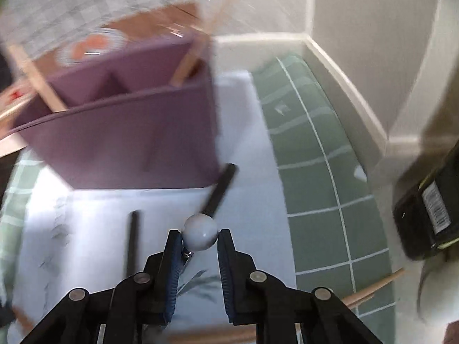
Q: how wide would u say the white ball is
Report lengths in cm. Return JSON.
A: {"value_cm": 2.1}
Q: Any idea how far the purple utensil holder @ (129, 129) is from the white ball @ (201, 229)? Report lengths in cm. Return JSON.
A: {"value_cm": 7.6}
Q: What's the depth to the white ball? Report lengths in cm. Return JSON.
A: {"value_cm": 12.0}
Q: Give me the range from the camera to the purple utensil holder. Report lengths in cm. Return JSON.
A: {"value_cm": 13.1}
